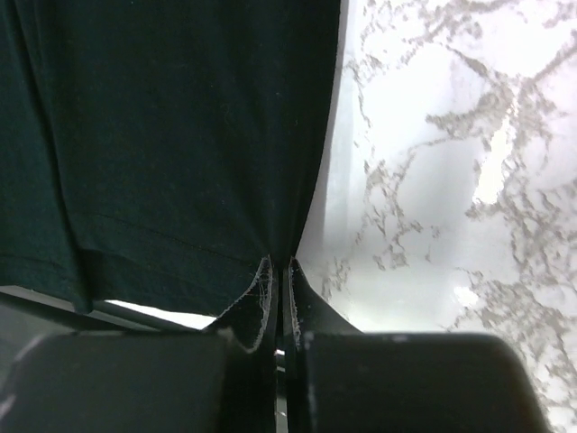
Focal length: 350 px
Question: Please compare the spot at [441, 143] and the spot at [180, 142] and say which is nearer to the camera.
Answer: the spot at [441, 143]

Question: If I'm looking through this camera, how far away is the spot at [342, 15], in cm? No need to be exact.
Answer: about 11 cm

Question: what depth is the spot at [198, 44] at
(in cm) No need to be exact.
Answer: about 13 cm

Question: Which is the more faraway one, the spot at [52, 87] or the spot at [544, 150]?
Answer: the spot at [52, 87]

Question: What's the distance from my viewpoint to the spot at [237, 20], in cm? No need to be exact.
Answer: about 13 cm

